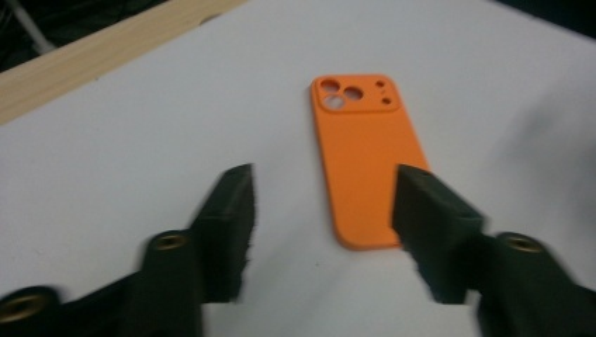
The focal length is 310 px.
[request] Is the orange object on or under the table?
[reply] On
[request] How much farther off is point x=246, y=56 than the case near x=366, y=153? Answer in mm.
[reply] 67
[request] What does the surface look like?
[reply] a plain, whitish tabletop
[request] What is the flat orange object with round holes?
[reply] a phone case
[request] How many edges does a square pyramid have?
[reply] eight edges
